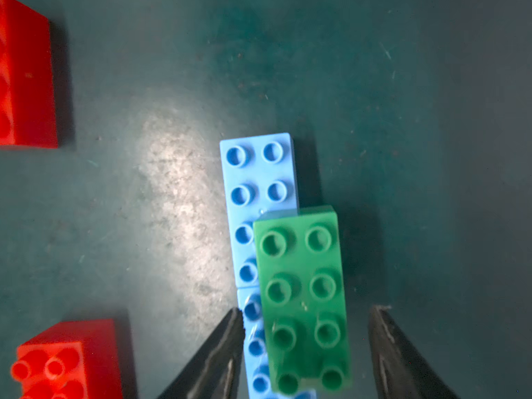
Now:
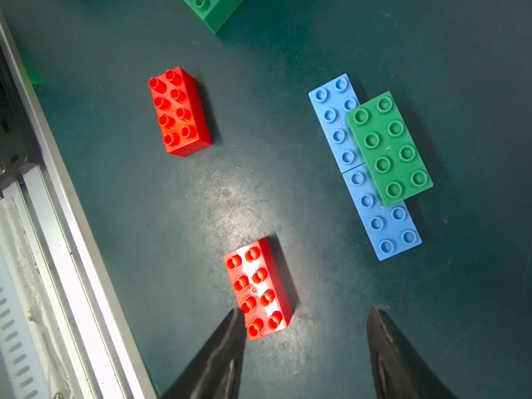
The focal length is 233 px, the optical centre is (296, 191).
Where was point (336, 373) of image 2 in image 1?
out of view
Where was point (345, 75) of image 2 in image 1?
[285, 137]
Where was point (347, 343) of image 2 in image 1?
out of view
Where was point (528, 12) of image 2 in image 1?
out of view
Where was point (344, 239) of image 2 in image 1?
hidden
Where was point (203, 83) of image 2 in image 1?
[65, 33]
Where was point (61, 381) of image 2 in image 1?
out of view
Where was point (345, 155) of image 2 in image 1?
[246, 268]
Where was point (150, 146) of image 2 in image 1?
out of view
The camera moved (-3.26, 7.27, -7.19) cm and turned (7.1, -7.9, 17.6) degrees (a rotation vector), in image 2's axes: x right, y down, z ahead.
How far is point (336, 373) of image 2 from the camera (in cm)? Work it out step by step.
Match in image 1: out of view, so can't triangulate
Depth by eye ≈ 18.6 cm
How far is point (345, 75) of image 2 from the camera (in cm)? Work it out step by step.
Match in image 1: (285, 137)
Lens distortion: small, but non-square pixels can throw off triangulation
Depth by eye ≈ 17.7 cm
